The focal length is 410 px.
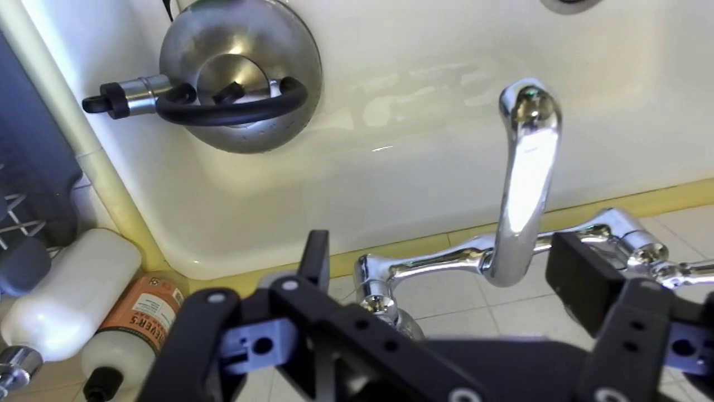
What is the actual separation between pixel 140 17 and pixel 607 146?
627 mm

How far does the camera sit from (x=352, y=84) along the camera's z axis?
1.848 feet

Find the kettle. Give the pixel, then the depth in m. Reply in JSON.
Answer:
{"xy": [240, 66], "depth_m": 0.422}

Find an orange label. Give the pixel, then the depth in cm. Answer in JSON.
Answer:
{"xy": [149, 307], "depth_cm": 44.3}

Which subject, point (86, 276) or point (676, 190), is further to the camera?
point (676, 190)

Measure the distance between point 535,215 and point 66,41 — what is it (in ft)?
1.491

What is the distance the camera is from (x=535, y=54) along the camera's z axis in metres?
0.555

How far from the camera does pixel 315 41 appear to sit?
1.764 feet

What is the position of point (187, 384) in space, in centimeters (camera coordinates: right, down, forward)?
(-3.4, 3.6, 8.0)

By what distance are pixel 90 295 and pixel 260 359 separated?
36.6 cm

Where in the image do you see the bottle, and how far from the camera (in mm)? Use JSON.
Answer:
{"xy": [119, 357], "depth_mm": 394}

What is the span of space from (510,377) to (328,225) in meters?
0.464

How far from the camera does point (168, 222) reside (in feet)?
1.671

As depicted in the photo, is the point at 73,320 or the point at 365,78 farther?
the point at 365,78

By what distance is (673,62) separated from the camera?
0.537 metres

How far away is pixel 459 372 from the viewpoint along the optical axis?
75 mm

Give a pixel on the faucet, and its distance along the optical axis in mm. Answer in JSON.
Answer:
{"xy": [527, 183], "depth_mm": 234}

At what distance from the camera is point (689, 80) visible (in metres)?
0.525

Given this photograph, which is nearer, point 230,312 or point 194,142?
point 230,312

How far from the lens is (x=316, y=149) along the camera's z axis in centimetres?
60.0

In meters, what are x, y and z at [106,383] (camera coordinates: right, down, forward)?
(-0.237, 0.169, 0.383)
